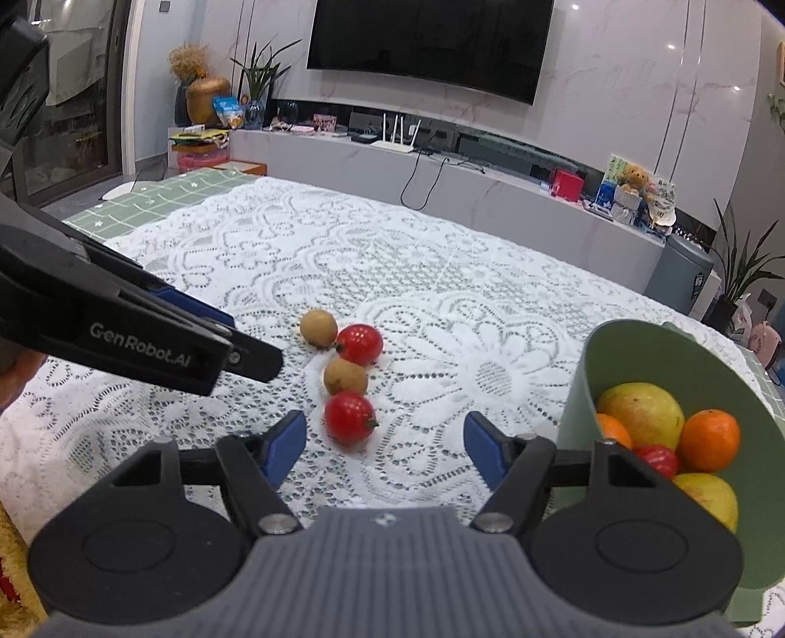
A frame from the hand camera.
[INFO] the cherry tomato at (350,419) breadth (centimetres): 2.8
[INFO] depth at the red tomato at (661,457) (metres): 0.153
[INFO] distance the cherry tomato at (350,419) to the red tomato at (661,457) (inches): 7.0
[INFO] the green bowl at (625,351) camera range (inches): 8.3
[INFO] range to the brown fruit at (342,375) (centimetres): 21.6
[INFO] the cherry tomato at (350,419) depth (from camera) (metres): 0.191
